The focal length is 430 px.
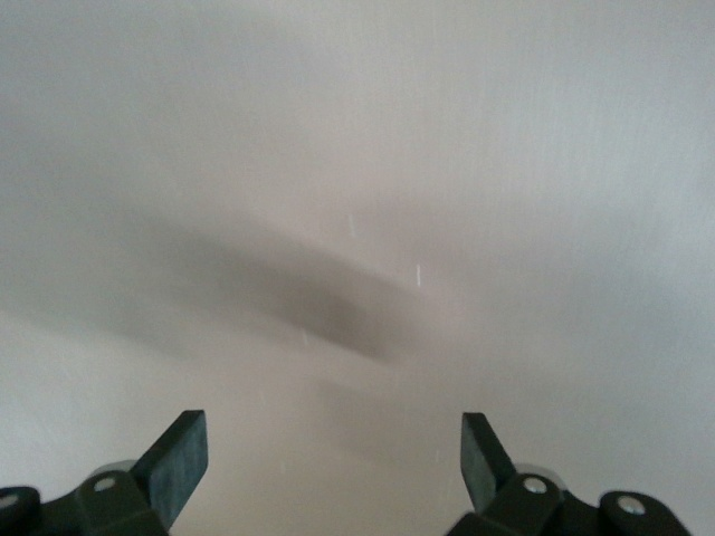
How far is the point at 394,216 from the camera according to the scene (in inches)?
6.85

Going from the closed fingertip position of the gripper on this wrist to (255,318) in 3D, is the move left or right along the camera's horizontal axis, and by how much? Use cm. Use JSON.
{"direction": "left", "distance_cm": 3.7}

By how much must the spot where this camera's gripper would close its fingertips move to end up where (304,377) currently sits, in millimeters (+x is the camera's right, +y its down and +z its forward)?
(-17, -12, 41)

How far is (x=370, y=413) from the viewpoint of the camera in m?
0.21

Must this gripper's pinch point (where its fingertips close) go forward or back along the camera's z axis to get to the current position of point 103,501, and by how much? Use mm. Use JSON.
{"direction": "back", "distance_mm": 67}

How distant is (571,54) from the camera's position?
0.15 meters

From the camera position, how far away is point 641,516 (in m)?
0.09

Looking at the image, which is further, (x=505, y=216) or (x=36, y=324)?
(x=36, y=324)

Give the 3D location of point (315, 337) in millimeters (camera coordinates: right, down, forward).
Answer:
(-21, 29, 196)

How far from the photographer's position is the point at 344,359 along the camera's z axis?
201 mm

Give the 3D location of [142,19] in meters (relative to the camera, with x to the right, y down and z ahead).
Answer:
(-0.076, -0.088, 0.150)

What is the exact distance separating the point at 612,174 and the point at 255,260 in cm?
14.6

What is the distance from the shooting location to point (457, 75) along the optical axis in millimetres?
154

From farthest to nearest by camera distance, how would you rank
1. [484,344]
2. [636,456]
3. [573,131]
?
[636,456] → [484,344] → [573,131]

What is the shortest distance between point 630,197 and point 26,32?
0.758 ft

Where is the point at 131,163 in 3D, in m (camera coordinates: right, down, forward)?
(-0.090, -0.043, 0.169)

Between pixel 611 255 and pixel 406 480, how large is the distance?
151 mm

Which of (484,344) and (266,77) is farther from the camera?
(484,344)

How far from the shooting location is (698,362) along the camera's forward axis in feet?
0.64

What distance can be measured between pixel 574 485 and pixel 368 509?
0.11m

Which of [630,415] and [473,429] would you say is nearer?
[473,429]

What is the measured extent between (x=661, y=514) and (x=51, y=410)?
0.837 feet

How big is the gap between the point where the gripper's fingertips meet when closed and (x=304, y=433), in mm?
60

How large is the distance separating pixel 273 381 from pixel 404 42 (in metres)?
0.15

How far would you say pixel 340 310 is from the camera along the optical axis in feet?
0.63

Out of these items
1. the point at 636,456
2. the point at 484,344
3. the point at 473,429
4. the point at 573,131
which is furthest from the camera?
the point at 636,456

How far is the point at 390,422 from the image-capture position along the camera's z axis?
0.21 metres
